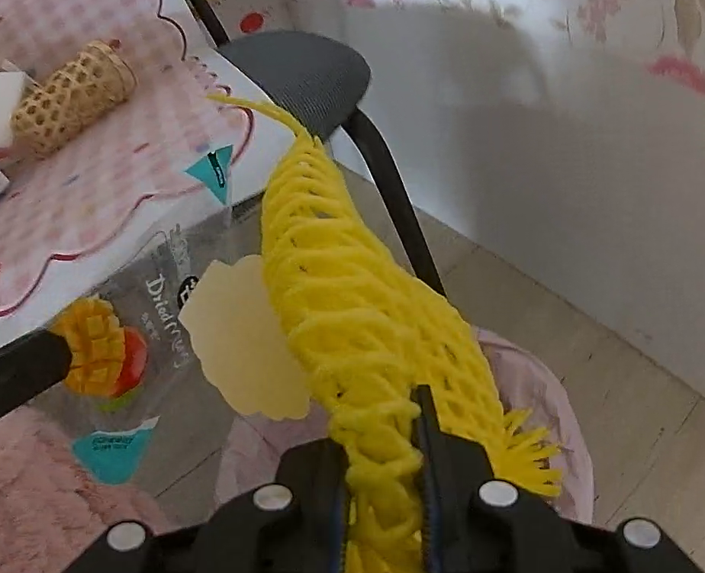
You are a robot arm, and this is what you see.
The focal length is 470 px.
In this image, the depth of the surface at column 696, row 211 is roughly 38 cm.
The z-distance from the camera to the surface at column 600, row 239 is 54 cm.
From the lens, the surface at column 235, row 564 is about 6 cm away.
